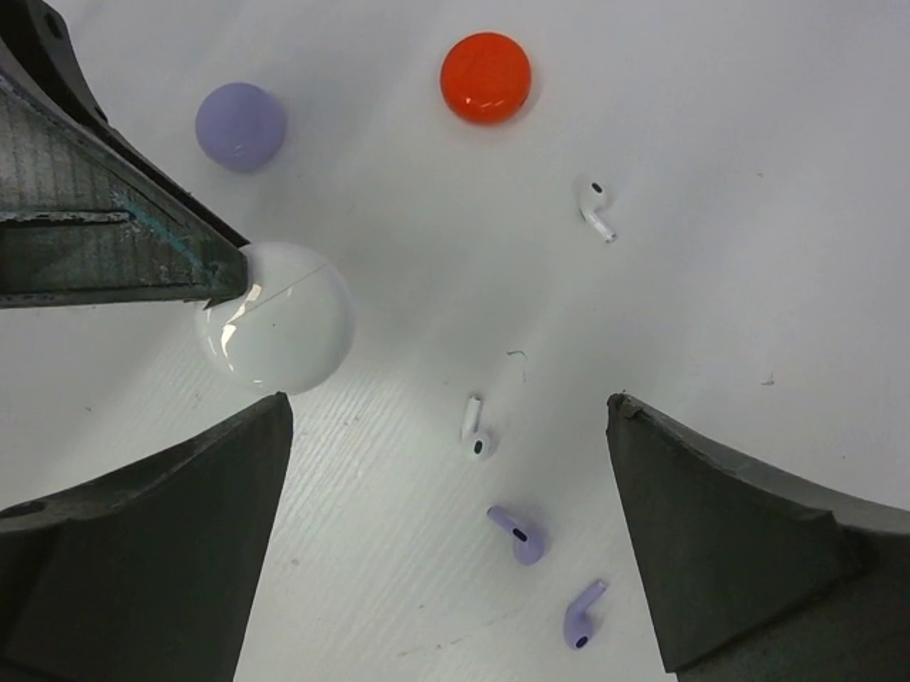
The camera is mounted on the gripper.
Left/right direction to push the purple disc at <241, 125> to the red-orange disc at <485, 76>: right.
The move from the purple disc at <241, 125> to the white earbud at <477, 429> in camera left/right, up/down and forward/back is 5.2 inches to the right, 6.5 inches down and 0.8 inches back.
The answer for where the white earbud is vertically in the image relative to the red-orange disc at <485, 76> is down.
